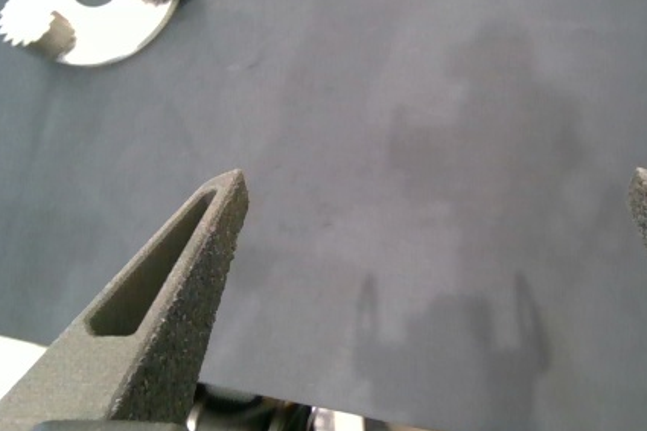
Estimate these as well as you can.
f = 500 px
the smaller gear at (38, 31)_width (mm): 31
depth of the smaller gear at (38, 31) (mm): 362
